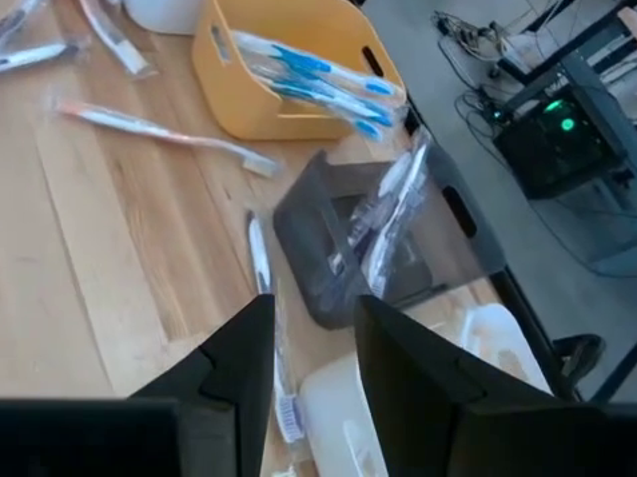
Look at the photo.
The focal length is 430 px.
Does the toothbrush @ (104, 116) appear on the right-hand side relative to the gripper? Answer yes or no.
No
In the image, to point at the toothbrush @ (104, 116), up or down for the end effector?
Up
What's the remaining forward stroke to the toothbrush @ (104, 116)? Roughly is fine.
10 inches
